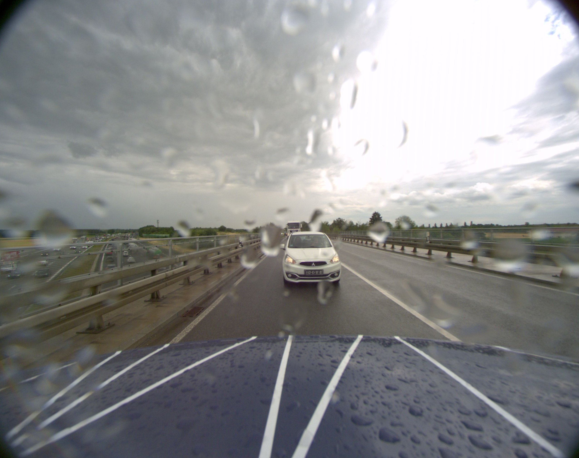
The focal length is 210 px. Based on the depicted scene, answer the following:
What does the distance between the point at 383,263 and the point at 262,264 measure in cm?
589

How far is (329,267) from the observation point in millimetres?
5684

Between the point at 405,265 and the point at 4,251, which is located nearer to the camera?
the point at 405,265

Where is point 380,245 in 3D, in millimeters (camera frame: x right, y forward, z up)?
(8389, 18924, -1519)

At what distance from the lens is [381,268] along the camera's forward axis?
8425mm

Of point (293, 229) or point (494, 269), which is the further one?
point (293, 229)

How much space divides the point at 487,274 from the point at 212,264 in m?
9.11

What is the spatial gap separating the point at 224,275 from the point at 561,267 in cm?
980

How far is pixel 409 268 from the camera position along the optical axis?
826 centimetres

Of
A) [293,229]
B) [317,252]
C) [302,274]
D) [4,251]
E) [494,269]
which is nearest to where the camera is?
[302,274]

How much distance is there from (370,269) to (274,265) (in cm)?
432

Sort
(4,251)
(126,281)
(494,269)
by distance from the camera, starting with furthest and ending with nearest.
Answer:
1. (4,251)
2. (494,269)
3. (126,281)

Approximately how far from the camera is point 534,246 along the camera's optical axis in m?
8.80

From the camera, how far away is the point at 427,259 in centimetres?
996

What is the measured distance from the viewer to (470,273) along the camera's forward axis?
7129 millimetres

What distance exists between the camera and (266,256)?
43.9ft

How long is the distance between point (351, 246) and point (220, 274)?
586 inches

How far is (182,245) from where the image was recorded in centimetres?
739

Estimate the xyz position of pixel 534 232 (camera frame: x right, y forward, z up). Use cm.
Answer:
(1063, 883, -16)

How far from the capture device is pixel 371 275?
24.0 feet

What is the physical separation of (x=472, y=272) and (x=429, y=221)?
3938 millimetres

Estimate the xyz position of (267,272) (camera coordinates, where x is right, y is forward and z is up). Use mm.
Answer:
(-902, 8374, -1773)

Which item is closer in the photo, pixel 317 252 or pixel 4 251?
pixel 317 252
